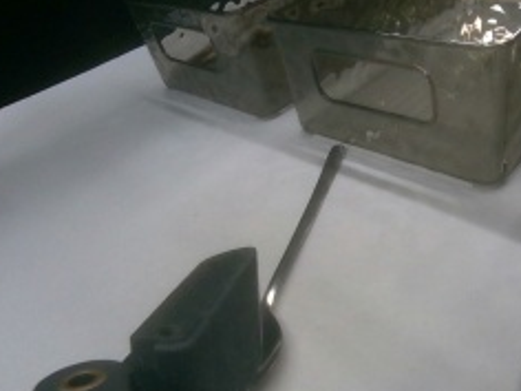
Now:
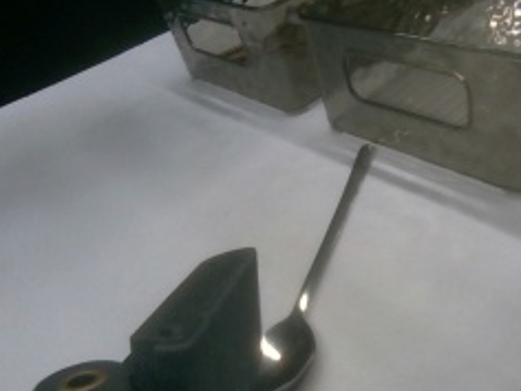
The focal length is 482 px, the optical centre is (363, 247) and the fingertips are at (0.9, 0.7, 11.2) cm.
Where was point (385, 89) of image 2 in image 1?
[357, 93]
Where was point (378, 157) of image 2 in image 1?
[348, 157]
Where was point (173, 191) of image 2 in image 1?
[144, 195]
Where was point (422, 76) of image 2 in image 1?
[392, 78]
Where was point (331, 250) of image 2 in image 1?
[299, 247]
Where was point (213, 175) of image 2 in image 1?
[184, 179]
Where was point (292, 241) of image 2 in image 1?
[262, 240]
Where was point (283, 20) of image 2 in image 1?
[256, 29]
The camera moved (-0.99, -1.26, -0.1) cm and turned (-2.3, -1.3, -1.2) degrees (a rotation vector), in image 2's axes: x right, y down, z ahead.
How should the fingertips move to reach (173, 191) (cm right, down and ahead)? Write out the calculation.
Same point in image 1: (144, 195)
Lens distortion: small
Corrected for the turn = (144, 195) rotated by (2.3, 1.3, 1.2) degrees = (157, 171)
Parallax in y = 171 − 191 = -20 px
Pixels from centre = 171 − 247 = -76 px
Depth = (focal length × move down − pixels from centre × move ahead) / parallax = (482 × (-1.26) − (-76) × (-0.1)) / (-20) = (-607.32 − 7.6) / (-20) = -614.92 / (-20) = 30.7 cm
Right of the camera = (x − centre x) × depth / focal length = (173 − 363) × 30.7 / 482 = -12.1 cm
Down from the camera = (y − centre y) × depth / focal length = (191 − 247) × 30.7 / 482 = -3.6 cm
From the fingertips = (right, down, depth) − fingertips = (-12.1, -3.6, 30.7) − (0.9, 0.7, 11.2) = (-13.0, -4.3, 19.5) cm
Would the fingertips close on that exact spot? no
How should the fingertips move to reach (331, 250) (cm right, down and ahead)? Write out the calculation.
Same point in image 1: (299, 247)
Lens distortion: small
Corrected for the turn = (299, 247) rotated by (2.3, 1.3, 1.2) degrees = (310, 226)
Parallax in y = 226 − 250 = -24 px
Pixels from centre = 226 − 247 = -21 px
Depth = (focal length × move down − pixels from centre × move ahead) / parallax = (482 × (-1.26) − (-21) × (-0.1)) / (-24) = (-607.32 − 2.1) / (-24) = -609.42 / (-24) = 25.4 cm
Right of the camera = (x − centre x) × depth / focal length = (331 − 363) × 25.4 / 482 = -1.7 cm
Down from the camera = (y − centre y) × depth / focal length = (250 − 247) × 25.4 / 482 = 0.2 cm
From the fingertips = (right, down, depth) − fingertips = (-1.7, 0.2, 25.4) − (0.9, 0.7, 11.2) = (-2.6, -0.5, 14.2) cm
Would the fingertips close on that exact spot? no
